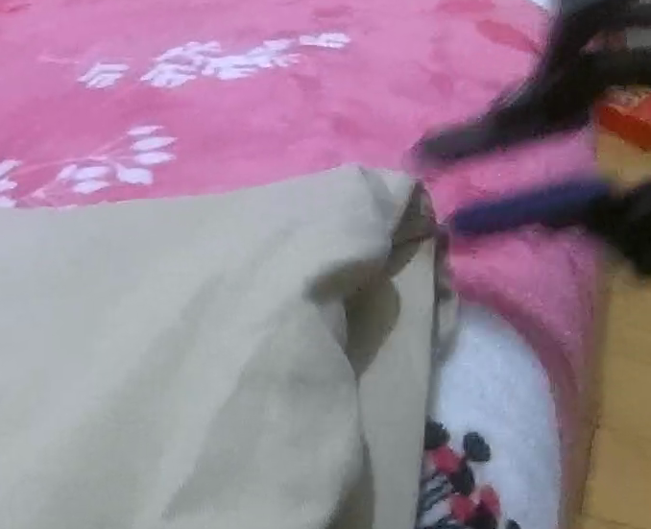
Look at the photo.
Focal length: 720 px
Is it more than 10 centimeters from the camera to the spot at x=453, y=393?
Yes
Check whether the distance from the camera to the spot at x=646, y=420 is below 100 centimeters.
Yes
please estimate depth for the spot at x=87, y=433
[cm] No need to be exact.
16 centimeters
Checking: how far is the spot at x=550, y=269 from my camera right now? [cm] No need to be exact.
28 centimeters
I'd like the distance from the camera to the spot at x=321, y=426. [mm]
154 millimeters
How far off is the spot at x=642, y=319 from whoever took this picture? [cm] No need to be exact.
95 centimeters
